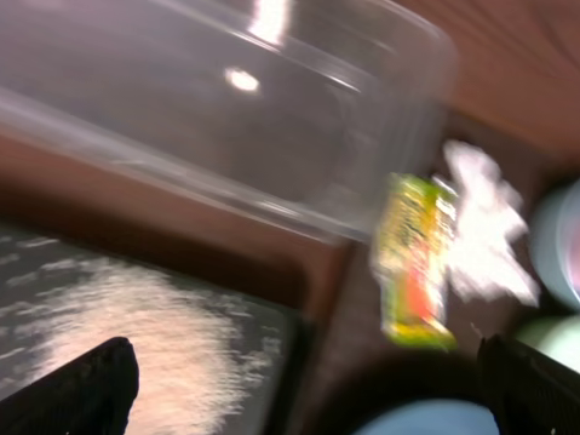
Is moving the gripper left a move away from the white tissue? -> yep
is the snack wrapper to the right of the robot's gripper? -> yep
